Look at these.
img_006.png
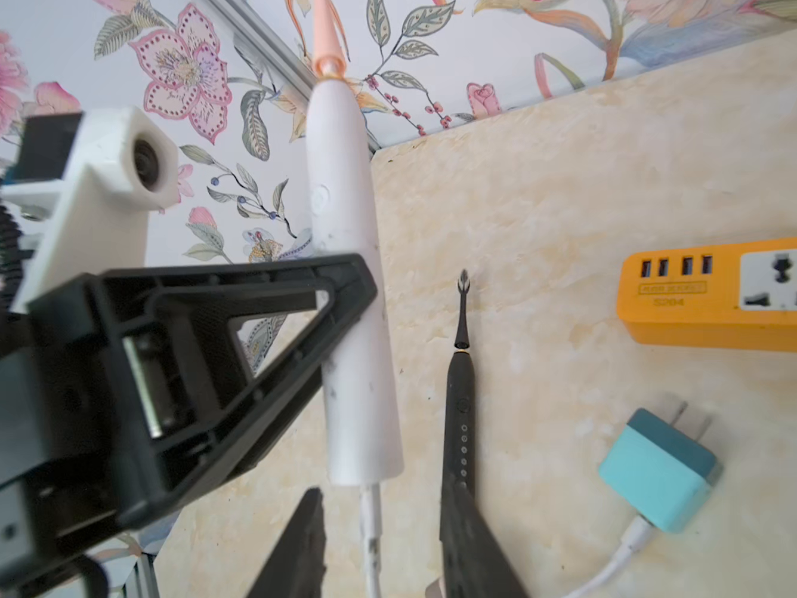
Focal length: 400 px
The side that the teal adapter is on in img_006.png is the right.
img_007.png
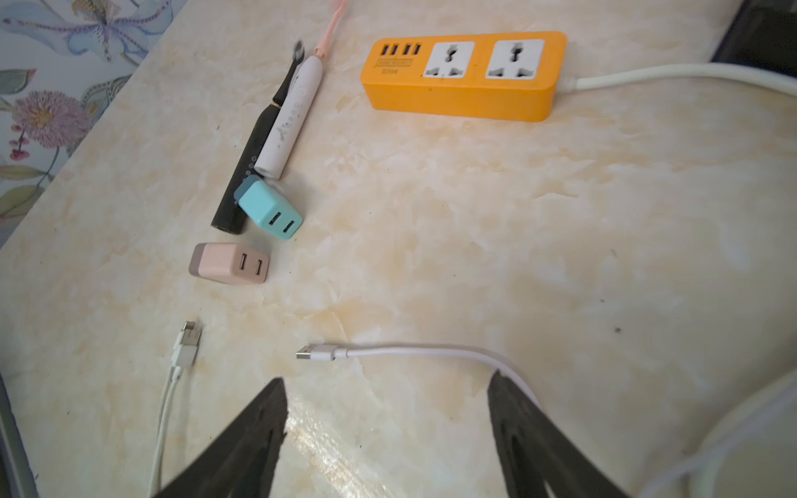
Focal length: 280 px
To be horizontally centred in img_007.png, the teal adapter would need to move right.
